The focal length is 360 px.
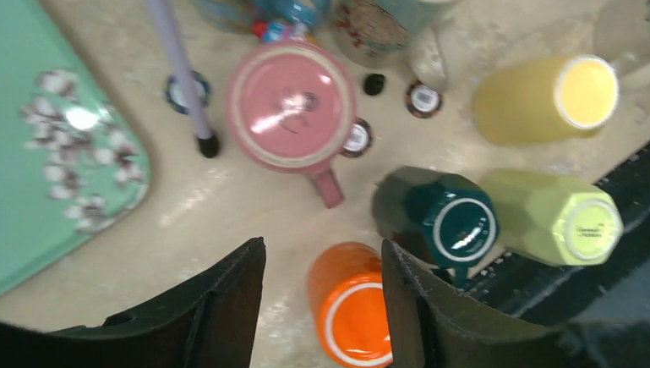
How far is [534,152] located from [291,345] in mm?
325

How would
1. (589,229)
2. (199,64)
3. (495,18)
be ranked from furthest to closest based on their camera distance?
1. (495,18)
2. (199,64)
3. (589,229)

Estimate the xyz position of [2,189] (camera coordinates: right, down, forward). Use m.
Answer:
(-0.274, 0.004, 0.320)

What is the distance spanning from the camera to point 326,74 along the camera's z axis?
228mm

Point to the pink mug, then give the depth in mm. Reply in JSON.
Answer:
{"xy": [291, 106], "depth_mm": 227}

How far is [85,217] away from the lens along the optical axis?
330mm

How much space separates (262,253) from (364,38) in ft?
0.732

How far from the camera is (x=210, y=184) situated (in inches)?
13.48

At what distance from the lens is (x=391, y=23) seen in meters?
0.253

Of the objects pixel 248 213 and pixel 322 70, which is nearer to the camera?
pixel 322 70

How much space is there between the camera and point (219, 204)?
1.132 feet

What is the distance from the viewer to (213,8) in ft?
0.958

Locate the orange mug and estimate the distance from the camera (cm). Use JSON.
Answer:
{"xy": [350, 314], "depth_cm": 28.2}

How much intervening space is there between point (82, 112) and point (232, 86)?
0.180m

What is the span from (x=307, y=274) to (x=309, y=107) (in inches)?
7.53

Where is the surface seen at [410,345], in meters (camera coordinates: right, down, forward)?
(0.019, 0.037, 0.081)

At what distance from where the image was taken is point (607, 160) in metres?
0.388

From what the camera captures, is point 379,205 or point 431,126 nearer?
point 379,205

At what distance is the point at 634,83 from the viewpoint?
321 millimetres
